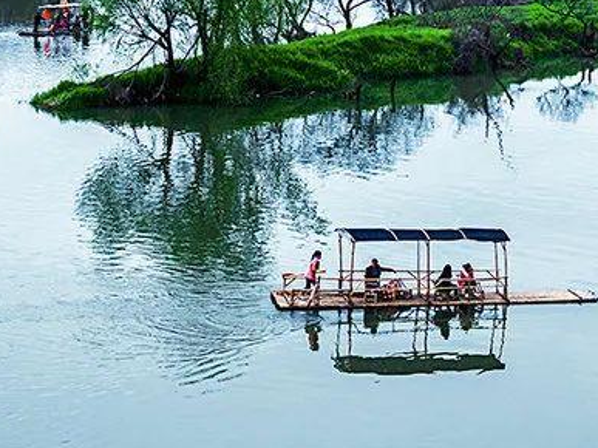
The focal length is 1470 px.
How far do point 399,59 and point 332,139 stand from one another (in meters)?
14.1

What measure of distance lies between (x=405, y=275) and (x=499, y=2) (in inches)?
1756

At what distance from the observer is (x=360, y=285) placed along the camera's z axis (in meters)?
32.4

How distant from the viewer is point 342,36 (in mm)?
62677

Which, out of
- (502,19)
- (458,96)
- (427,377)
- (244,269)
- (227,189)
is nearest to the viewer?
(427,377)

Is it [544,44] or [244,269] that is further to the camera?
[544,44]

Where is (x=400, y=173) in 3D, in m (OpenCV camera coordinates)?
(3.00, -1.48, 43.36)

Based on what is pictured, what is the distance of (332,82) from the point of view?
58.0 m

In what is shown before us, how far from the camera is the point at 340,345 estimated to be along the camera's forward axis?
2986 centimetres

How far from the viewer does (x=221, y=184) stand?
42.6m

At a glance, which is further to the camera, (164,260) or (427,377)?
(164,260)

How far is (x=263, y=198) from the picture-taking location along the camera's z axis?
40.8m

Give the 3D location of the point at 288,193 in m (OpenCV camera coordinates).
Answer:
(-0.30, -0.84, 41.30)

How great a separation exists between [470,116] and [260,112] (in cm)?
774

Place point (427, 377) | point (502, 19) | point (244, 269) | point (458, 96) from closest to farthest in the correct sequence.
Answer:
point (427, 377), point (244, 269), point (458, 96), point (502, 19)

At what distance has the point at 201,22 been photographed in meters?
54.1

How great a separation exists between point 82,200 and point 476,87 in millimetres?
25559

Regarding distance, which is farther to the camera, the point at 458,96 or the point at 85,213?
the point at 458,96

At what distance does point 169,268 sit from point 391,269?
17.0 ft

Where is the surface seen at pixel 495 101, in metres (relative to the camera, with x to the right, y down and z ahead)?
(7.73, -4.84, 57.59)

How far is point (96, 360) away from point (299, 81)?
3063 cm

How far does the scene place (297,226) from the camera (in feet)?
123

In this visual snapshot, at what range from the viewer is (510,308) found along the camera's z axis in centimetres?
3180
